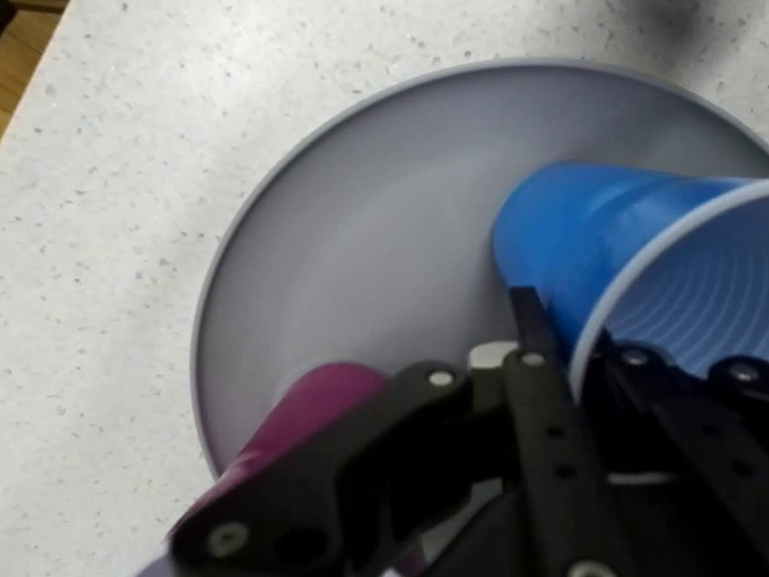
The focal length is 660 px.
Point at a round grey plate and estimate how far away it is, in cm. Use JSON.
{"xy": [353, 278], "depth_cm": 26.3}
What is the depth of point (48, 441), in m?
0.291
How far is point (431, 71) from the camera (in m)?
0.242
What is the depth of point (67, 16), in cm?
23.6
